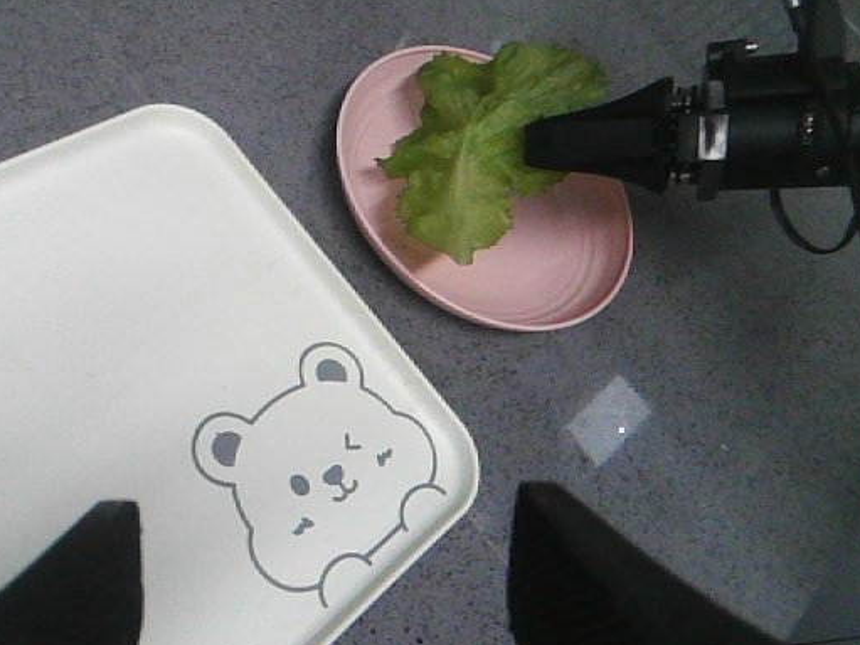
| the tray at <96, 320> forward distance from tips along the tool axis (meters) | 0.266 |
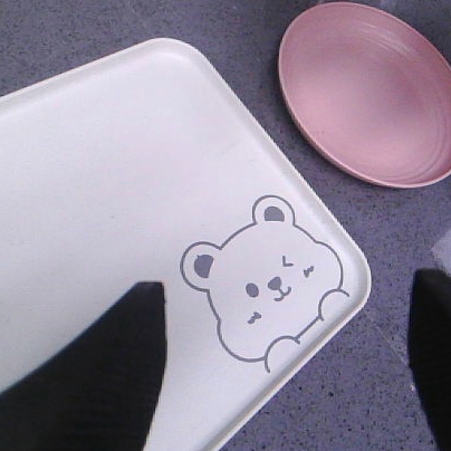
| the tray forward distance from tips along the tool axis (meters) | 0.267 |
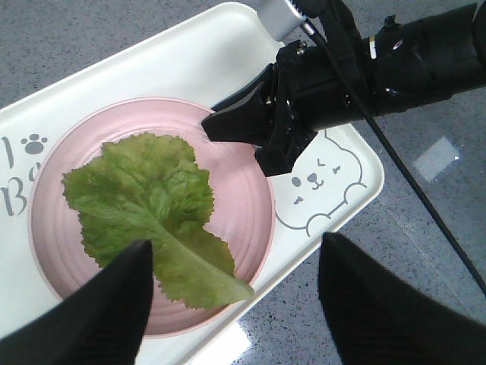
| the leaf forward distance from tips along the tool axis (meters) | 0.191 |
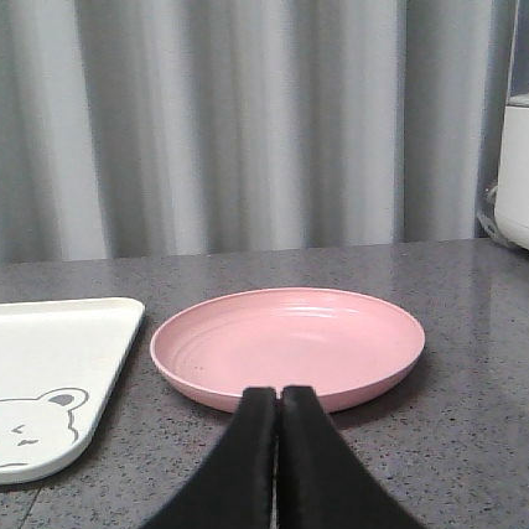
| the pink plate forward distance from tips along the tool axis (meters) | 0.327 |
